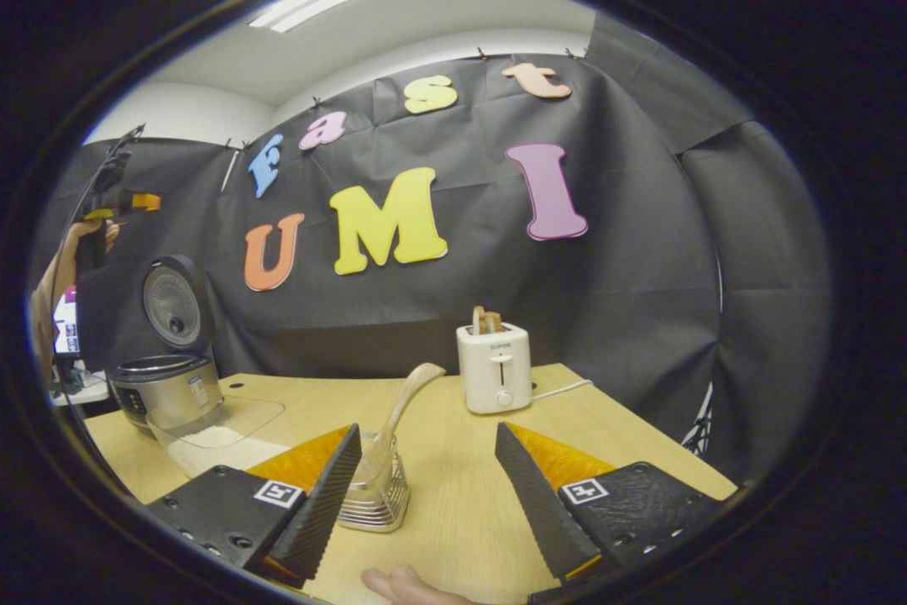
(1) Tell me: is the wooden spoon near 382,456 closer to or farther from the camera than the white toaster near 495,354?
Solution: Closer
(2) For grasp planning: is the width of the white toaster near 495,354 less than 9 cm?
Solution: Nope
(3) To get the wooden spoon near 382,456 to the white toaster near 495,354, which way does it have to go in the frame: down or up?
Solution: Up
